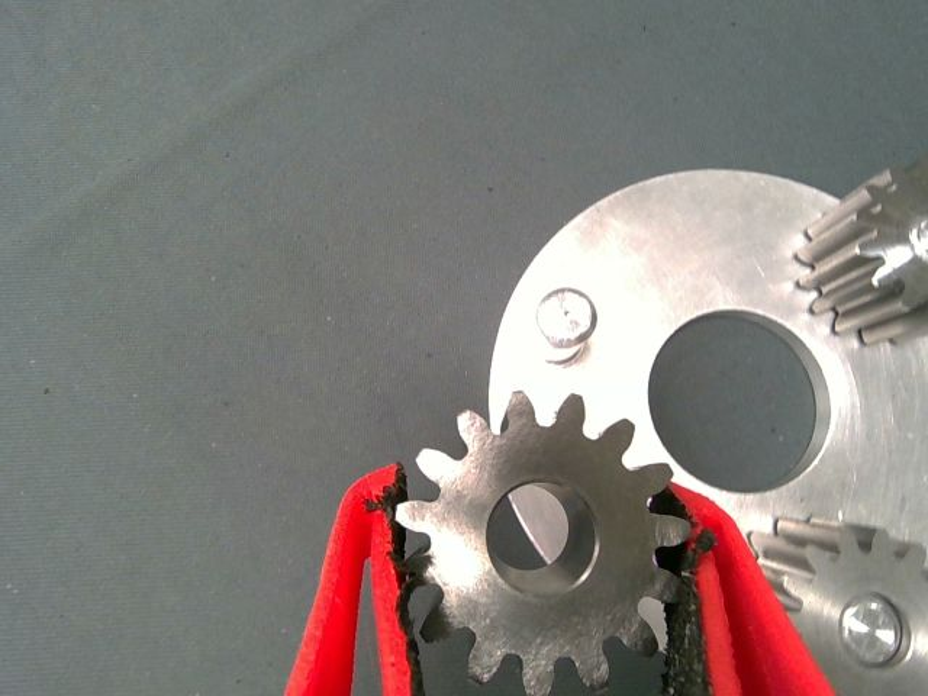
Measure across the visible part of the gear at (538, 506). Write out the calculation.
Physical size ≈ 3.6 cm
Opposite edges: (513, 394), (575, 665)
Size in pixels = √((575 − 513)² + (665 − 394)²) = 278 px
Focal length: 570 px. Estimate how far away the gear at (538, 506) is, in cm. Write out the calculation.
Depth = focal length × physical size ÷ size in pixels = 570 × 3.6 ÷ 278 = 7.4 cm
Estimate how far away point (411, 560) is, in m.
0.075
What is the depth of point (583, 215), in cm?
15.8
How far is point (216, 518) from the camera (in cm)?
14.9
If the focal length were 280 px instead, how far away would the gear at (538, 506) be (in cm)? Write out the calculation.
Depth = focal length × physical size ÷ size in pixels = 280 × 3.6 ÷ 278 = 3.6 cm
